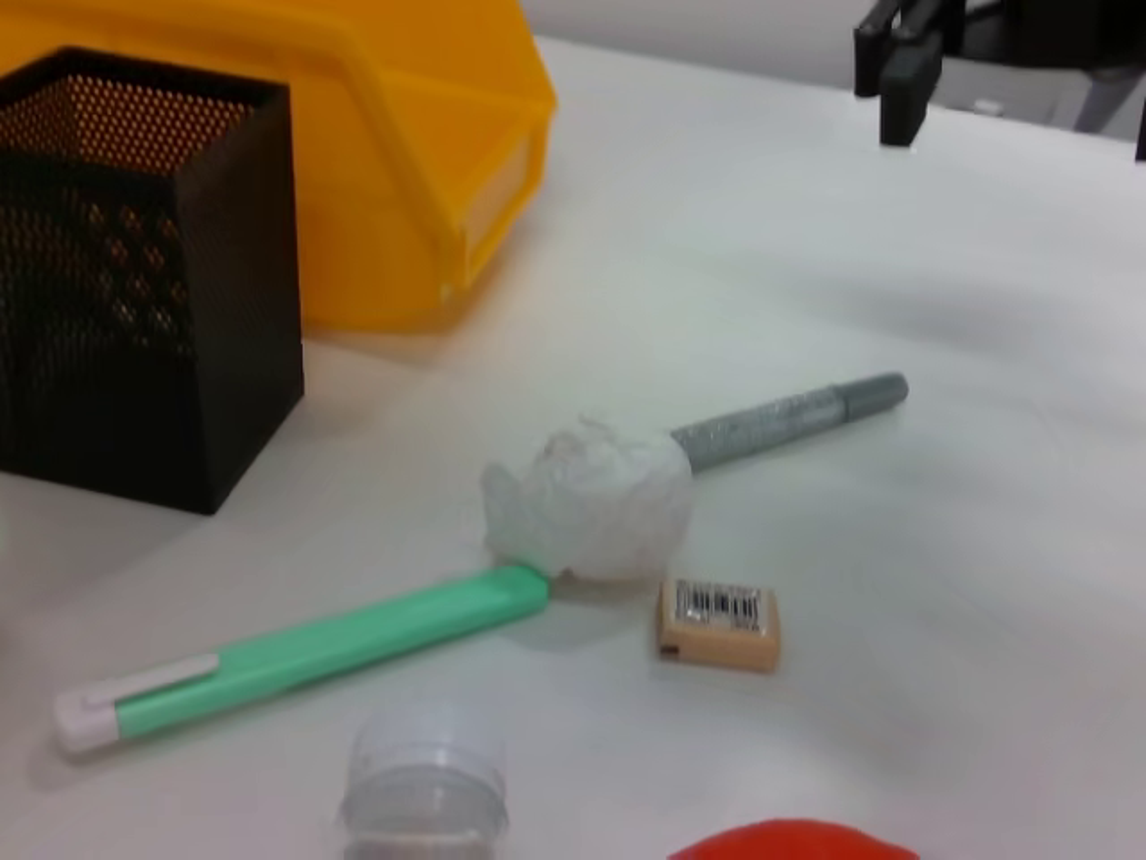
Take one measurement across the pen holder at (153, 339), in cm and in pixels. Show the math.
Actual span: about 12.9 cm
Edge pixels: (151, 63), (151, 500)
Apparent span = 500 - 63 = 437 px
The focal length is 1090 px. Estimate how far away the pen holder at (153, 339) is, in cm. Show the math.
Depth = focal length * actual span / apparent span = 1090 * 12.9 / 437 = 32.2 cm
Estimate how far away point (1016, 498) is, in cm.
37.9
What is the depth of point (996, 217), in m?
0.580
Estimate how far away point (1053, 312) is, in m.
0.497
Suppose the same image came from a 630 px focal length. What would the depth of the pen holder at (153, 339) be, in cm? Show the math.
Depth = focal length * actual span / apparent span = 630 * 12.9 / 437 = 18.6 cm
